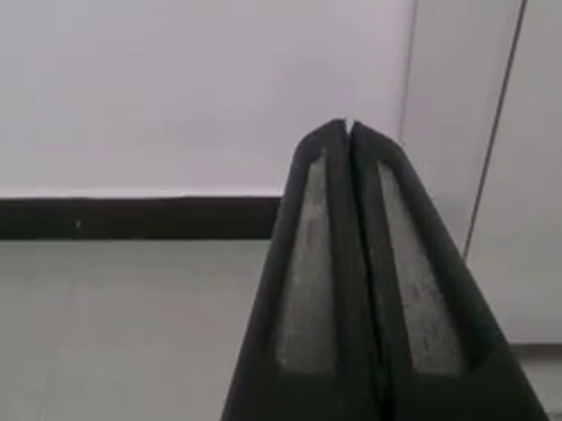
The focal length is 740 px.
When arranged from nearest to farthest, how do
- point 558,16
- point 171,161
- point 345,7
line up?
1. point 558,16
2. point 345,7
3. point 171,161

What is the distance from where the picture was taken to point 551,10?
0.476 m

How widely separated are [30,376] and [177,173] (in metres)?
0.302

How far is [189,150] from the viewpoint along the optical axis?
36.84 inches

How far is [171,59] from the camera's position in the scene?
0.846 metres

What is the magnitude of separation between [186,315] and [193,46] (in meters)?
0.338

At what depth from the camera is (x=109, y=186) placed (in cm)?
97.2

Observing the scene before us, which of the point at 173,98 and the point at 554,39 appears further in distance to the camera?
the point at 173,98

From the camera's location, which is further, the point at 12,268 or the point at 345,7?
the point at 12,268

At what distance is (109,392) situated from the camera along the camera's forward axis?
2.888ft

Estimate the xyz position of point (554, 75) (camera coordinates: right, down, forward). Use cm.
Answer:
(18.9, -9.4, 51.3)

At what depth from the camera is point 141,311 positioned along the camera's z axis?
0.955 metres

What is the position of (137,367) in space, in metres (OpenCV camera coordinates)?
(-0.172, 0.187, 0.901)

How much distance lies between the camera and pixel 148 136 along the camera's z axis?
920 mm

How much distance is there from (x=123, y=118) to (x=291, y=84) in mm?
207

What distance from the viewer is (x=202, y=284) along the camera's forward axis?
0.982 metres

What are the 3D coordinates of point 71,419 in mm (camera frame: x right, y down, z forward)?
(-238, 237, 858)

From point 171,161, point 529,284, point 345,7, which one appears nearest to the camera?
point 529,284

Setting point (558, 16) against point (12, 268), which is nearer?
point (558, 16)

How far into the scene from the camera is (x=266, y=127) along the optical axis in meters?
0.916

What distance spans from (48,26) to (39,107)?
0.114m

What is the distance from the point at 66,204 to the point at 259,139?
0.272 m

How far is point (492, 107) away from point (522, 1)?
0.295ft
